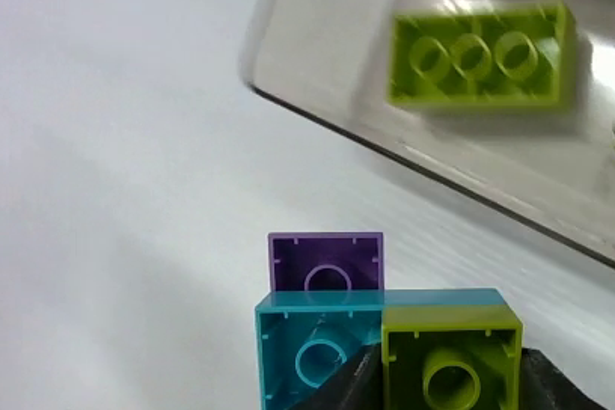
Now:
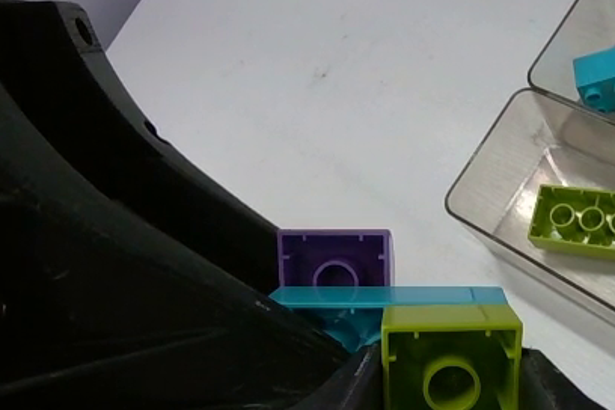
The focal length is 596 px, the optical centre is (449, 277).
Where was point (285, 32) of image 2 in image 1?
out of view
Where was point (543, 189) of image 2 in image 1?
[397, 21]
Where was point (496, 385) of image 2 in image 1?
moved
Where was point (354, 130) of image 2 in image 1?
out of view
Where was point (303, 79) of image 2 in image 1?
out of view
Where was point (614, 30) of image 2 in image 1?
out of view
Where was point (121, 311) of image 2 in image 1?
out of view
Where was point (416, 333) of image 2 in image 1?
moved
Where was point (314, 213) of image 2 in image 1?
[128, 106]
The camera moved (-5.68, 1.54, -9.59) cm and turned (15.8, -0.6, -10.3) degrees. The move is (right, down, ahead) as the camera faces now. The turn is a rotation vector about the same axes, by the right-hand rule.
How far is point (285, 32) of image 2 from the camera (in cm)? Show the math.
Match in image 1: out of view, so can't triangulate
Estimated depth: about 48.9 cm
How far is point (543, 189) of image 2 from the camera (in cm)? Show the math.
Match in image 1: (397, 21)
Lens distortion: small
With the camera's turn undone = (397, 21) rotated by (-15.8, 0.6, 10.3) degrees = (436, 194)
Shift in x = 436 - 543 = -107 px
Pixels from centre = 436 - 449 = -13 px
Depth = (focal length * move right - pixels from centre * move ahead) / shift = (596 * (-5.68) - (-13) * (-9.59)) / (-107) = (-3385.28 - 124.67) / (-107) = -3509.95 / (-107) = 32.8 cm
